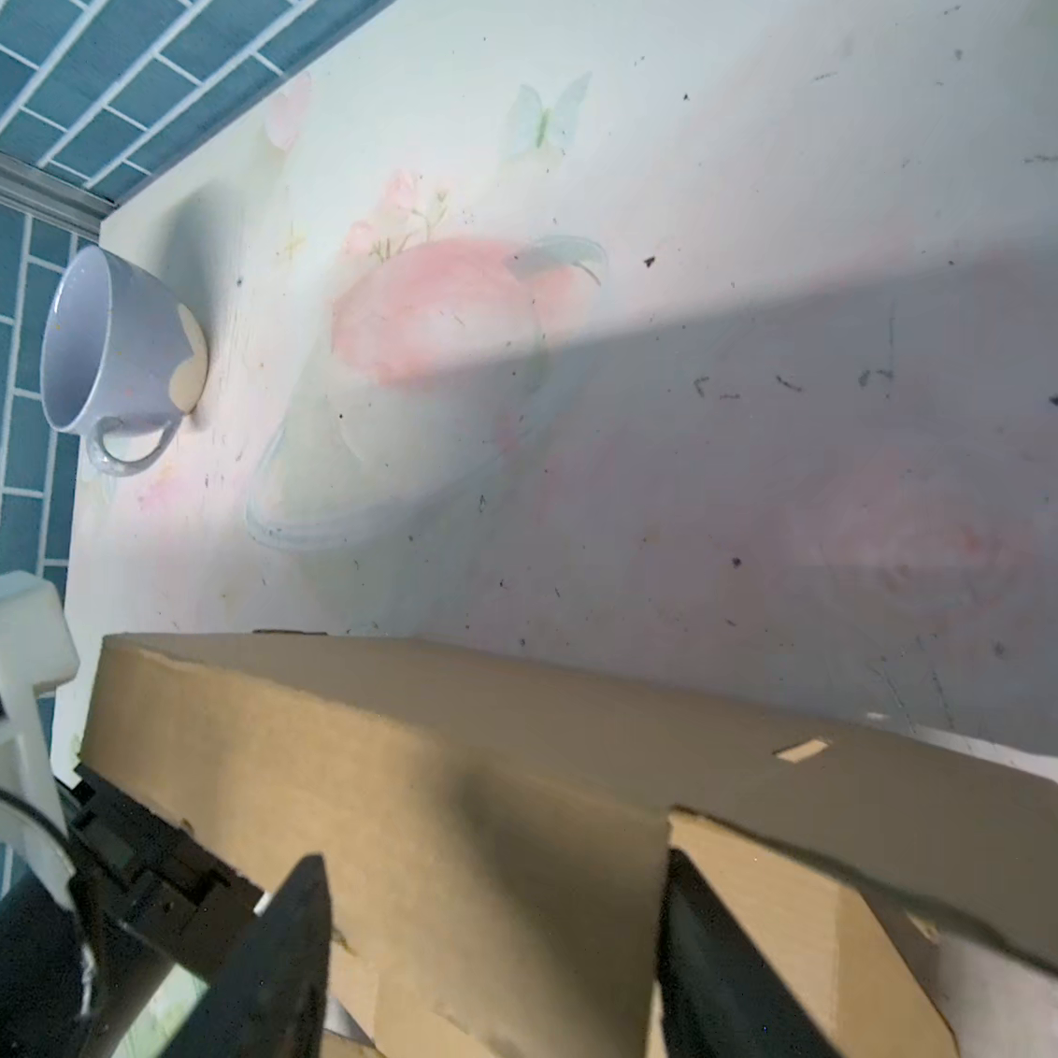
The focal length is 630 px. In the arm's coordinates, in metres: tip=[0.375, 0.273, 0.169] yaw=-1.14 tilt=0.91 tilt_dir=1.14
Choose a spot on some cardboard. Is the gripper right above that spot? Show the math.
Cardboard: pixel (480, 783)
Where the gripper would land: (506, 871)
Offset right in the picture ~ -0.006 m
Offset up in the picture ~ 0.011 m
Picture right, in the arm's axes = (cos(yaw), sin(yaw)) = (cos(-1.14), sin(-1.14)) = (0.418, -0.909)
Picture up, in the arm's axes = (-sin(yaw), cos(yaw)) = (0.909, 0.418)
Move = offset right * picture right + offset up * picture up = -0.006 * (0.418, -0.909) + 0.011 * (0.909, 0.418) = (0.007, 0.010) m
Goal = tip + move = (0.375, 0.273) + (0.007, 0.010) = (0.382, 0.283) m
Length of the move = sqrt(0.007**2 + 0.010**2) = 0.012 m
Lined up (within 0.02 m)? 0.012 < 0.02, so yes
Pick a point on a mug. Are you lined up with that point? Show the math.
Mug: pixel (125, 354)
Where the gripper would land: (506, 871)
Offset right in the picture ~ -0.354 m
Offset up in the picture ~ 0.204 m
Picture right, in the arm's axes = (cos(yaw), sin(yaw)) = (cos(-1.14), sin(-1.14)) = (0.418, -0.909)
Picture up, in the arm's axes = (-sin(yaw), cos(yaw)) = (0.909, 0.418)
Move = offset right * picture right + offset up * picture up = -0.354 * (0.418, -0.909) + 0.204 * (0.909, 0.418) = (0.037, 0.407) m
Goal = tip + move = (0.375, 0.273) + (0.037, 0.407) = (0.412, 0.680) m
Length of the move = sqrt(0.037**2 + 0.407**2) = 0.409 m
Lined up (within 0.02 m)? 0.409 >= 0.02, so no
